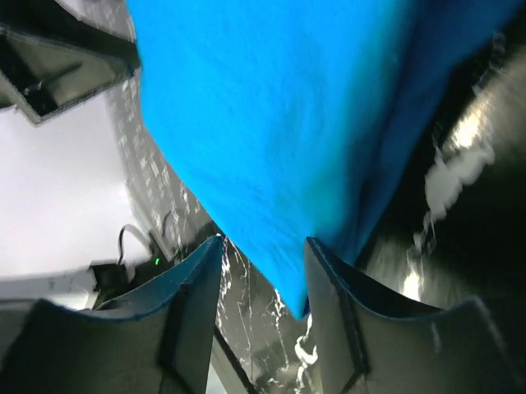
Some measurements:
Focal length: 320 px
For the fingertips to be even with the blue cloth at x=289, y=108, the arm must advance 2.8 cm.
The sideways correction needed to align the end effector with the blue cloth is 1.1 cm to the right.
